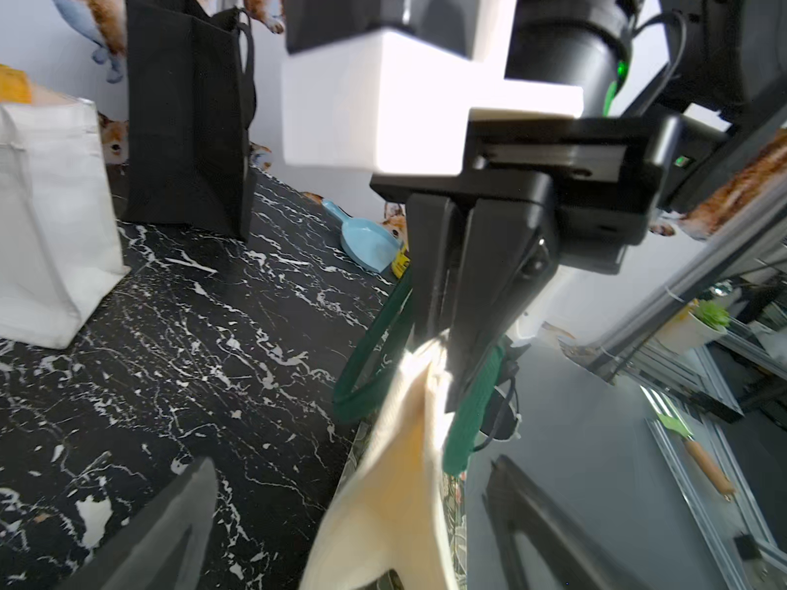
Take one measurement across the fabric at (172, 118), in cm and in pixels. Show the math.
Real span ≈ 16.9 cm
Opposite edges: (129, 117), (251, 120)
Apparent span = √((251 − 129)² + (120 − 117)²) = 122 px
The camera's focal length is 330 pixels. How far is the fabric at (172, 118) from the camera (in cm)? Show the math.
Distance from the camera = focal length × real span / apparent span = 330 × 16.9 / 122 = 45.7 cm
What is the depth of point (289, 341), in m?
0.491
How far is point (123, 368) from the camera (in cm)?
39.1
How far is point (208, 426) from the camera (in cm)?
37.6
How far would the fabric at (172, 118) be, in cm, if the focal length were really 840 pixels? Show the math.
Distance from the camera = focal length × real span / apparent span = 840 × 16.9 / 122 = 116.4 cm
